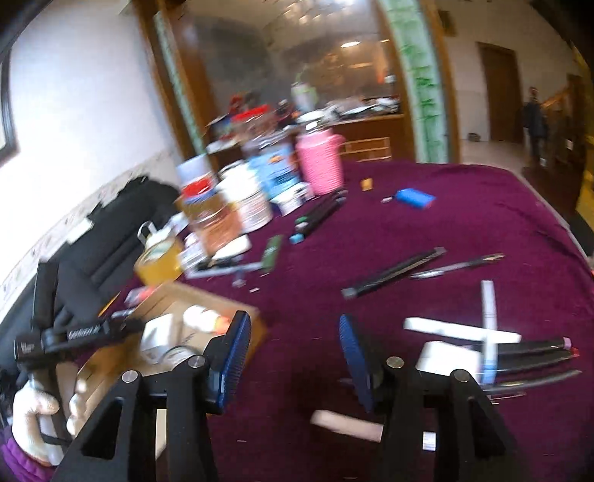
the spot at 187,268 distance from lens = 381 mm
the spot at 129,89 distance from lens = 1146 mm
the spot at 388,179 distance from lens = 517 mm
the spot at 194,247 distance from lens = 397 mm
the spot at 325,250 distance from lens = 353 mm
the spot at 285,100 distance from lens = 1238 mm
